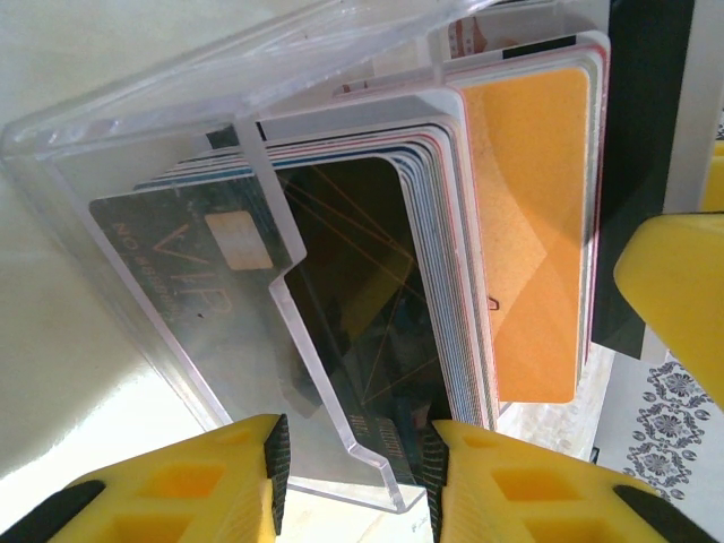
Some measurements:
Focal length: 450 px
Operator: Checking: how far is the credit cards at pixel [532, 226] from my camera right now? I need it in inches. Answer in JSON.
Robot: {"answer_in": 3.6}
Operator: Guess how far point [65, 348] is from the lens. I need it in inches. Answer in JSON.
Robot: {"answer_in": 3.3}
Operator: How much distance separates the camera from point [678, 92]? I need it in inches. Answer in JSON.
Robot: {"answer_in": 3.2}
